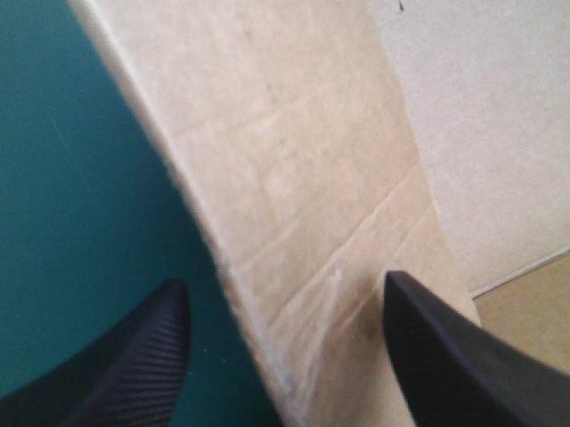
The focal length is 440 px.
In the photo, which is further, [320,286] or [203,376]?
[203,376]

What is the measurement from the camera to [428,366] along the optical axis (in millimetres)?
89

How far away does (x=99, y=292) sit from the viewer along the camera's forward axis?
0.194 metres

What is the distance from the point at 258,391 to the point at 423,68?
0.544 ft

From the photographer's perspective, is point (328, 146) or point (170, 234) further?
point (170, 234)

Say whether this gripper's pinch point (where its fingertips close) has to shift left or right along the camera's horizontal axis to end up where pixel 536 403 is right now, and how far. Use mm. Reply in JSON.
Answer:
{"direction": "right", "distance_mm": 33}

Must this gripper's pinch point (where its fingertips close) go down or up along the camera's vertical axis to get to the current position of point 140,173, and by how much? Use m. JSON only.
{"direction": "up", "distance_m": 0.039}

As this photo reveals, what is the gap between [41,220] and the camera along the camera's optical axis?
7.34 inches

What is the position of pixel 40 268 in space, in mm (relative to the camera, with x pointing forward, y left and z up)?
(190, 103, -33)

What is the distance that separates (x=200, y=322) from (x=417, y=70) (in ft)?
0.482

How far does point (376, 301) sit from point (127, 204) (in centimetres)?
11.4

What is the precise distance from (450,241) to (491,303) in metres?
0.038

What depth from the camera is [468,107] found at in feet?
0.638

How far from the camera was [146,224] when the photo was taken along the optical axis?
0.191 m

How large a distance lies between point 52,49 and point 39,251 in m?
0.084

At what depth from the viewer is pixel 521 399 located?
0.062m

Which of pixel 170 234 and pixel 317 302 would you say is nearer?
pixel 317 302

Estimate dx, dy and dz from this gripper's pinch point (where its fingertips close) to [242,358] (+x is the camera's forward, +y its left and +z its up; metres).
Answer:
(0.087, 0.020, -0.046)

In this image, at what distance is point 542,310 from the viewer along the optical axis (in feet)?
0.656

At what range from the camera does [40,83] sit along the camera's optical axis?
6.97 inches

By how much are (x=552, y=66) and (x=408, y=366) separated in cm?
15.8

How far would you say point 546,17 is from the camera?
0.620 ft

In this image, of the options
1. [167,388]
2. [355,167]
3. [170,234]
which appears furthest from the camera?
[170,234]

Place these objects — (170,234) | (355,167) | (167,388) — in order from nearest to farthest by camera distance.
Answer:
(167,388) < (355,167) < (170,234)

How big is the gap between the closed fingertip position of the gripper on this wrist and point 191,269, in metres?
0.088

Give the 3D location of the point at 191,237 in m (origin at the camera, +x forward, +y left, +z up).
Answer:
(0.194, 0.039, -0.021)

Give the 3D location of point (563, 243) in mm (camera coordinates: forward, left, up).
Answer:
(210, -133, -24)
